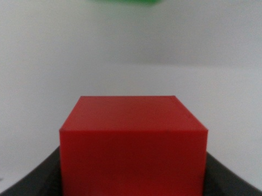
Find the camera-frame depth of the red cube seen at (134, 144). 93 mm
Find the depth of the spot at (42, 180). 80 mm
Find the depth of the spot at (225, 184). 83 mm
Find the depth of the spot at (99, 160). 92 mm
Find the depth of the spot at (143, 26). 188 mm
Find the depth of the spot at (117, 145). 92 mm
